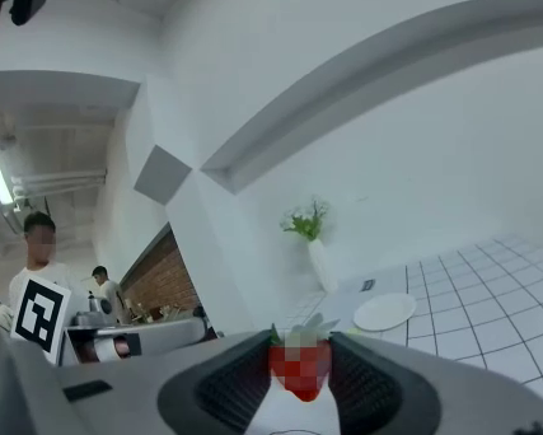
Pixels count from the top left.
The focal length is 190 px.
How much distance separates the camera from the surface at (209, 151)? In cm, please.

around 85.2cm

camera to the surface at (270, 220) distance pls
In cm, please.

around 90.2cm

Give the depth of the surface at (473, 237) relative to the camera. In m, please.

around 0.418m

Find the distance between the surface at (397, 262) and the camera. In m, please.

around 0.587m

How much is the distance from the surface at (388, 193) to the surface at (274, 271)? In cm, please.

around 63.3cm

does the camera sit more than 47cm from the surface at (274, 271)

yes

